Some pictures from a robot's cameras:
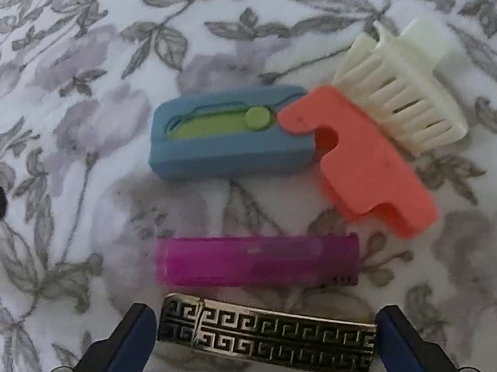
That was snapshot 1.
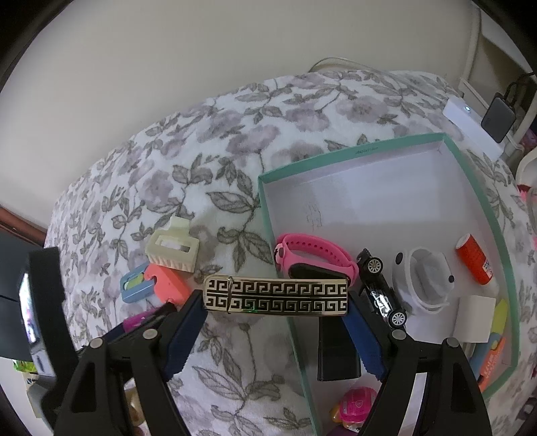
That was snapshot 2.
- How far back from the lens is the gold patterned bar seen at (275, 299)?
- 10.4 cm
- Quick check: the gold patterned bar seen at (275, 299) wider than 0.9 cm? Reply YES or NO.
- YES
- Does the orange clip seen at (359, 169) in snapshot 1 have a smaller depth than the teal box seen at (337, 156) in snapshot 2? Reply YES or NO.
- YES
